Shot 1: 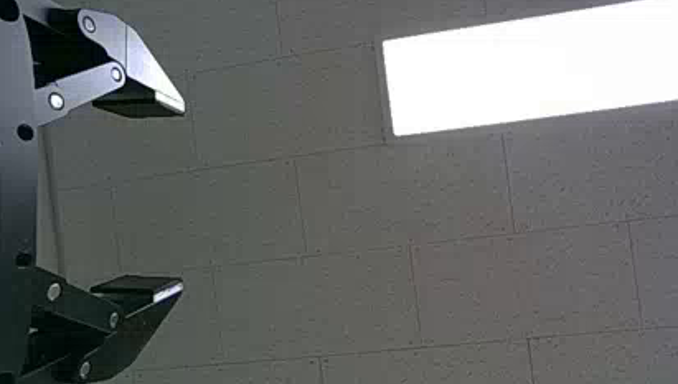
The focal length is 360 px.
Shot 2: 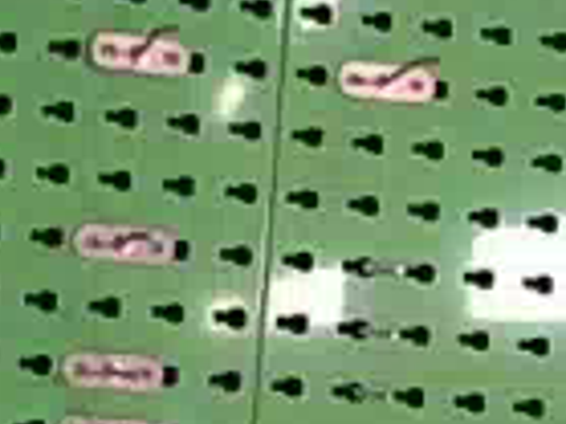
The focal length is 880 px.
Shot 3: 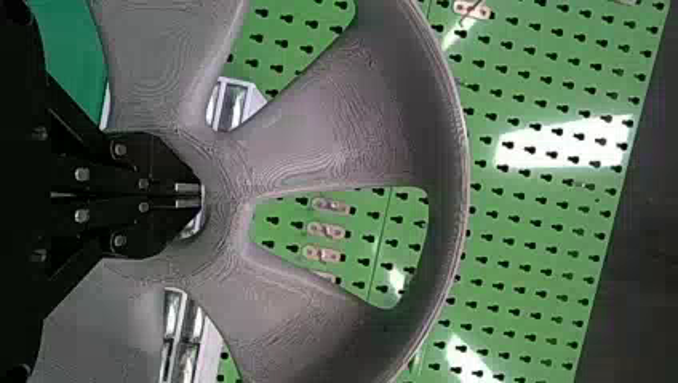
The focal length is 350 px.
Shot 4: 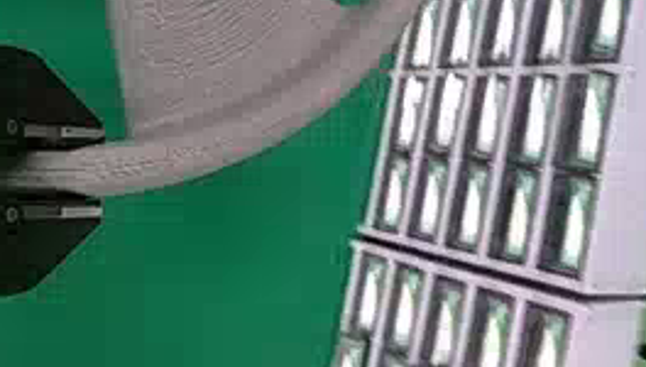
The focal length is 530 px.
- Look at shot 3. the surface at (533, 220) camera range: 74 cm
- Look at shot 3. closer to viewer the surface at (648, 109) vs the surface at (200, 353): the surface at (200, 353)
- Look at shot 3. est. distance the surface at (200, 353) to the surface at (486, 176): 63 cm
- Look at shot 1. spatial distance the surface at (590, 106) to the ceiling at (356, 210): 70 cm
